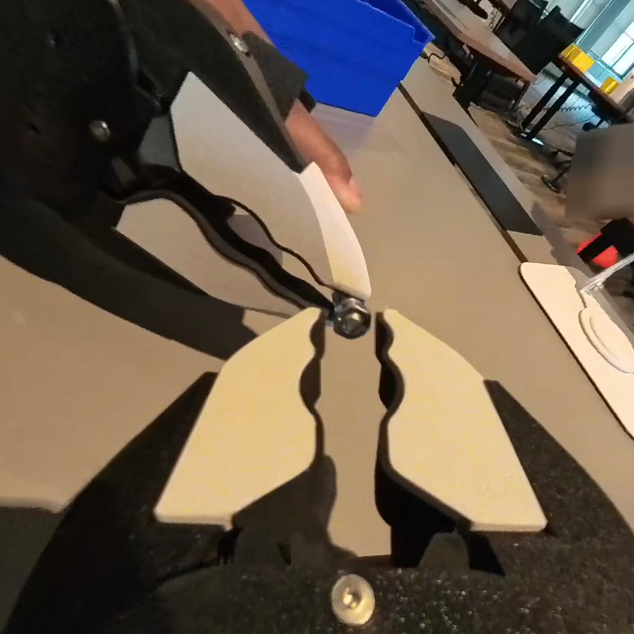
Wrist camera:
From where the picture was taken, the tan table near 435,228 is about 39 cm away.
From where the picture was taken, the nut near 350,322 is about 14 cm away.
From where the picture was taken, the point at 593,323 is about 40 cm away.
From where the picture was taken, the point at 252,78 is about 11 cm away.
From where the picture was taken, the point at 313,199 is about 13 cm away.
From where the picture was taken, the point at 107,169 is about 14 cm away.
